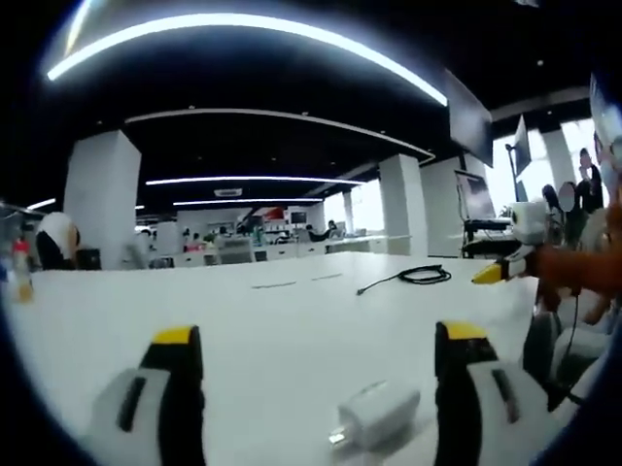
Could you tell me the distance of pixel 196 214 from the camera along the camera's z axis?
209.35 inches

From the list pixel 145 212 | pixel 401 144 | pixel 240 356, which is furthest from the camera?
pixel 145 212

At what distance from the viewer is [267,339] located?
0.844ft

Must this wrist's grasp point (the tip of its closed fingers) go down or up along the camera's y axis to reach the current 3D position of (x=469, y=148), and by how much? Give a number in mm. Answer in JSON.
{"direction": "up", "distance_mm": 442}

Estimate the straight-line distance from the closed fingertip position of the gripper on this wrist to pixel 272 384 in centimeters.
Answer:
11.1

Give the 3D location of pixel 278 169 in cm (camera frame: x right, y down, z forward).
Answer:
(-94.1, -161.9, 503.5)

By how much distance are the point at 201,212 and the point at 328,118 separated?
4450mm

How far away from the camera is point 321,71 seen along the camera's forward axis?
199.1cm

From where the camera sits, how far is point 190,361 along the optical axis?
0.210 ft

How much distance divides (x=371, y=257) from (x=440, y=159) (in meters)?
5.04

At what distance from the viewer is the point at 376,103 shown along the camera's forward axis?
2698 mm

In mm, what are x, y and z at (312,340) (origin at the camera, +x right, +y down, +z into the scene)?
(-4, 147, 251)

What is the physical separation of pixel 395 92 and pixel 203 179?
460.8 cm

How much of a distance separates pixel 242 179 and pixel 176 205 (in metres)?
2.41

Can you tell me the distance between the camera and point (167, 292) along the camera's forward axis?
47.2 cm

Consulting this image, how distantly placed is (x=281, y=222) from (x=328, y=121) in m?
3.62

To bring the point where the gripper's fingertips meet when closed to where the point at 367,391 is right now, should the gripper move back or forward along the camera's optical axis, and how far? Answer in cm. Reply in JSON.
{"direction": "back", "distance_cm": 2.1}

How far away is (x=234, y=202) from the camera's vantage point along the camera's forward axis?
5.62m

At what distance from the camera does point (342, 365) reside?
0.19 meters

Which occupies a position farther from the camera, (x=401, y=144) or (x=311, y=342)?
(x=401, y=144)

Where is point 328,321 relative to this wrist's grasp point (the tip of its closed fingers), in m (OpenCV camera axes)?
(0.025, 0.095, 0.186)

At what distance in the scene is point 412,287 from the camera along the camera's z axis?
0.43m

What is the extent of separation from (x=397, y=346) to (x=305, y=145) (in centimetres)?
428.9

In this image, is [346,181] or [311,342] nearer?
[311,342]

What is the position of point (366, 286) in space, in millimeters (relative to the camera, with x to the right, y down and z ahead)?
(125, 131, 470)

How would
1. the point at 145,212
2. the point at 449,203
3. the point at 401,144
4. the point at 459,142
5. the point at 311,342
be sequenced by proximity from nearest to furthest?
1. the point at 311,342
2. the point at 459,142
3. the point at 401,144
4. the point at 449,203
5. the point at 145,212

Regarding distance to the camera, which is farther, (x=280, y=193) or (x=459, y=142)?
(x=280, y=193)
